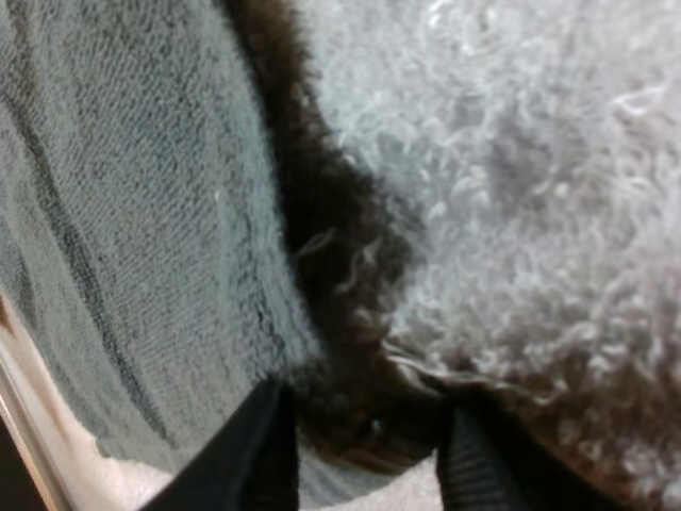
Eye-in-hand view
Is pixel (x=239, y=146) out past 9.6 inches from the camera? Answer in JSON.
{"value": false}
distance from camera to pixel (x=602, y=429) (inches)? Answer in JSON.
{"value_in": 3.7}
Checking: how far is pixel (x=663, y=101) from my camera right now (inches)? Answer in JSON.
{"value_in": 2.9}
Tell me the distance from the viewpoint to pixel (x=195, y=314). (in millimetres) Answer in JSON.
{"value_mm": 178}
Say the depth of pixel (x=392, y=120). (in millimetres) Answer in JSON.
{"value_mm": 102}
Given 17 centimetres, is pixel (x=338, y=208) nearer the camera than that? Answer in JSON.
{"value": true}
